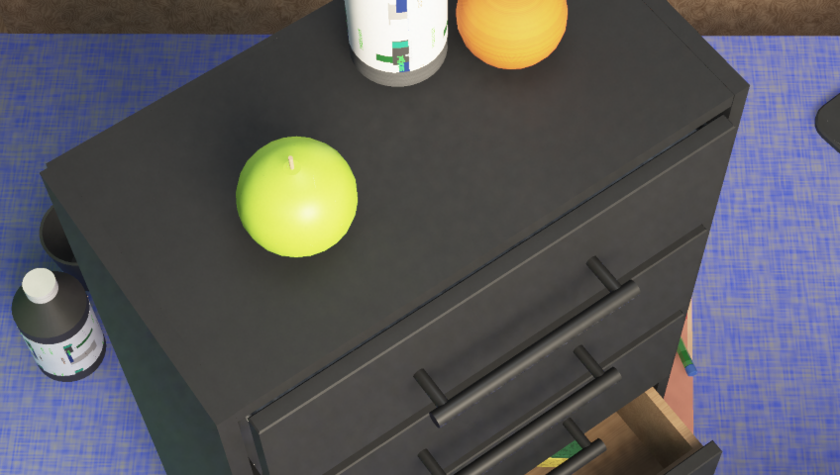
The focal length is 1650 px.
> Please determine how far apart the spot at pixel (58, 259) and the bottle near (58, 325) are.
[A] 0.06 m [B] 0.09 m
B
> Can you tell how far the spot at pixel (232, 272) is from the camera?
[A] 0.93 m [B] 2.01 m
A
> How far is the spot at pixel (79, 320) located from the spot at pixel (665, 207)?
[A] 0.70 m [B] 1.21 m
A
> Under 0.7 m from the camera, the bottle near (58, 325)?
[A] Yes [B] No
B
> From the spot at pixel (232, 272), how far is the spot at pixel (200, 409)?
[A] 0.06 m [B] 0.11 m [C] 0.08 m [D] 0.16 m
C
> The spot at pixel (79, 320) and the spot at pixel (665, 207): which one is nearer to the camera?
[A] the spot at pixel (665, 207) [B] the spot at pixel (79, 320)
A
